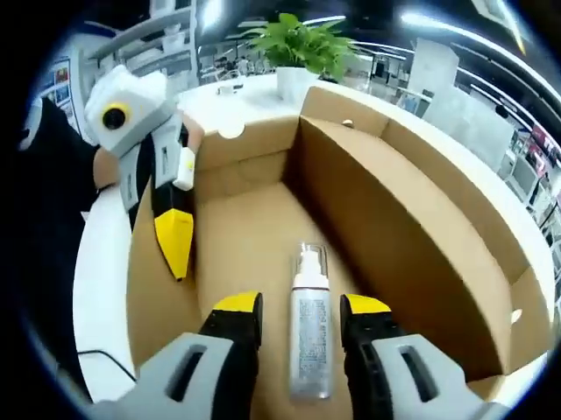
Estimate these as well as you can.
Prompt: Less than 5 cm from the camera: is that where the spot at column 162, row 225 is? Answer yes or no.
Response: no

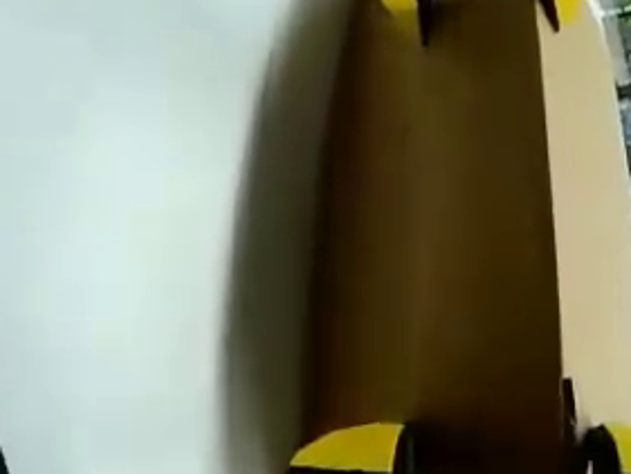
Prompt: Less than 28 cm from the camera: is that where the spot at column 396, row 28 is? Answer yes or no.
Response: yes

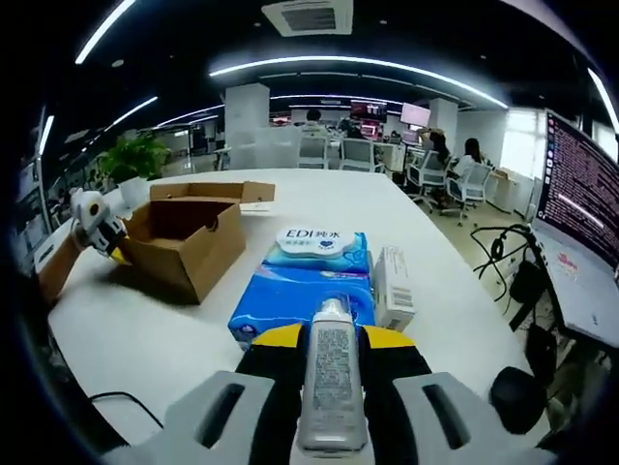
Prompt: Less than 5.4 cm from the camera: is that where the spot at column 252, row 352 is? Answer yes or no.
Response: no

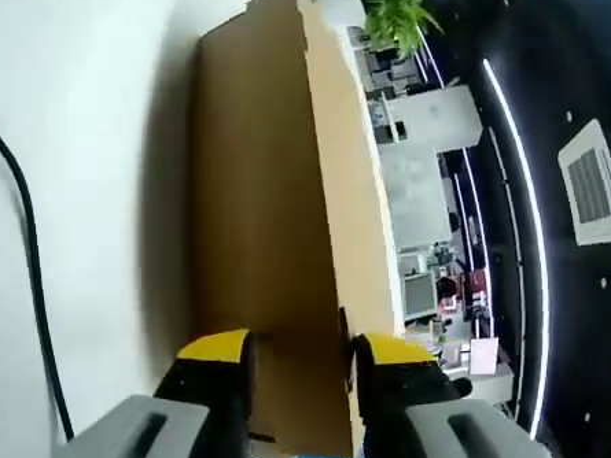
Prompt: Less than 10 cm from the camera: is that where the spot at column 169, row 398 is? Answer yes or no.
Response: yes

